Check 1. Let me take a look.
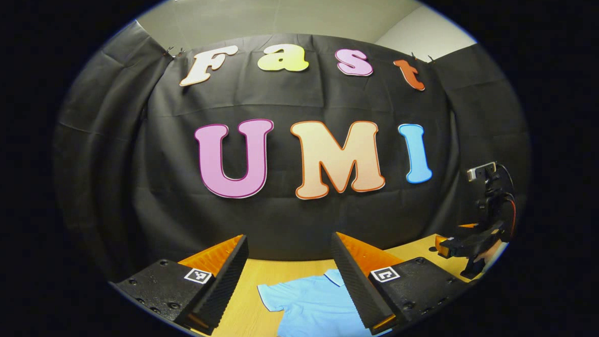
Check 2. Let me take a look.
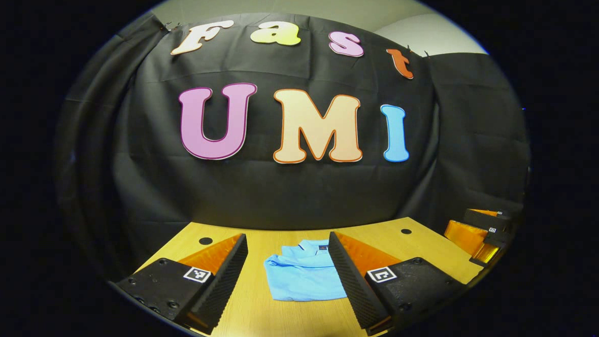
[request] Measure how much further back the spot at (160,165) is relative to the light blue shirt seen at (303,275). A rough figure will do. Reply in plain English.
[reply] I'd say 144 mm.
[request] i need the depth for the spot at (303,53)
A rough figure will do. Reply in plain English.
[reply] It's 539 mm away.
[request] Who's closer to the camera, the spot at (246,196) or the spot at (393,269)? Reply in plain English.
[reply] Should be the spot at (393,269).
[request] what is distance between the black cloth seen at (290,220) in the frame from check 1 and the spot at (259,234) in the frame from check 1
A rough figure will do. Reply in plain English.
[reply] roughly 136 mm
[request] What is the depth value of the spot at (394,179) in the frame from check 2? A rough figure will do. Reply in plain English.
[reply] Approximately 631 mm.
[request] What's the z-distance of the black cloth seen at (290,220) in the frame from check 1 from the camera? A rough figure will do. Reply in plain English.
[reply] It's roughly 536 mm from the lens.
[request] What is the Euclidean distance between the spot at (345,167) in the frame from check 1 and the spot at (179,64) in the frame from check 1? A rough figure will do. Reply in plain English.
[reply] roughly 1181 mm
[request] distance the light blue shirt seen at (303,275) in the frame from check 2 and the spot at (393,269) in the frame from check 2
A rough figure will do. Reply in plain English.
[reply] Around 371 mm.
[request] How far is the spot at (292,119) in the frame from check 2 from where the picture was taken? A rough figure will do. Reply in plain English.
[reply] 539 mm, roughly.
